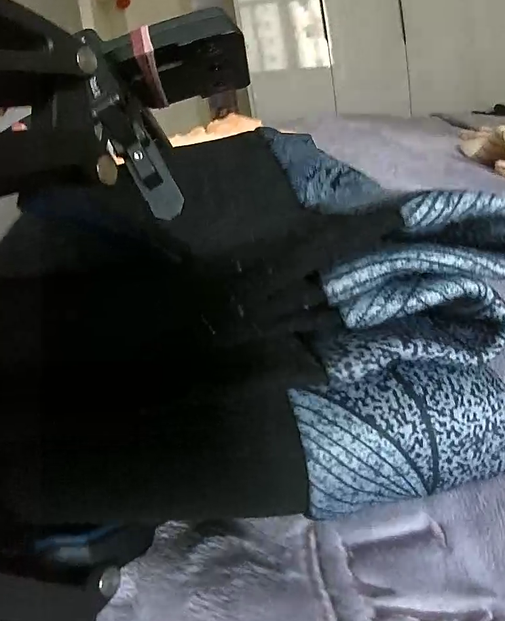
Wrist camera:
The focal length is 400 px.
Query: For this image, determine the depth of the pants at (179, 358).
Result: 3.6 inches.
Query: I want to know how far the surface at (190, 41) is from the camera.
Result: 8.6 inches.
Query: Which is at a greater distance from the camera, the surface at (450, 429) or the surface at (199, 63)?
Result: The surface at (199, 63).
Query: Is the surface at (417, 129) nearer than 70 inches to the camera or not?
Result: Yep.
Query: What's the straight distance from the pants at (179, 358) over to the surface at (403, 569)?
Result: 2.8 inches.
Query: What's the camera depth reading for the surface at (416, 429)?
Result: 3.2 inches.
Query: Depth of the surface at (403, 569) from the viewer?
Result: 2.7 inches.
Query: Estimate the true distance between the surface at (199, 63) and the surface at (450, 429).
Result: 10.9 inches.
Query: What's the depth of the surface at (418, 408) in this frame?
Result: 3.2 inches.
